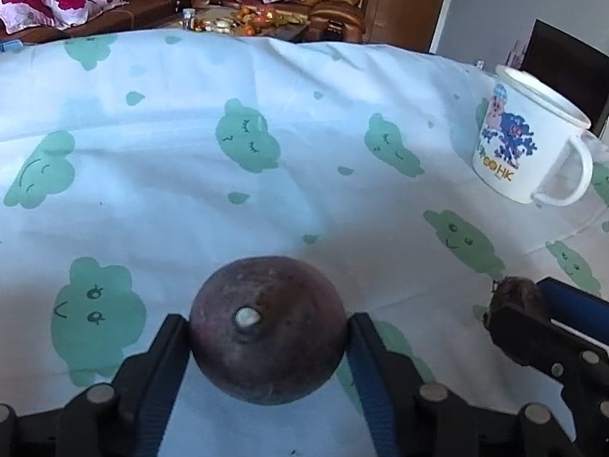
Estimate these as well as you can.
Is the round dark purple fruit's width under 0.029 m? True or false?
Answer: False.
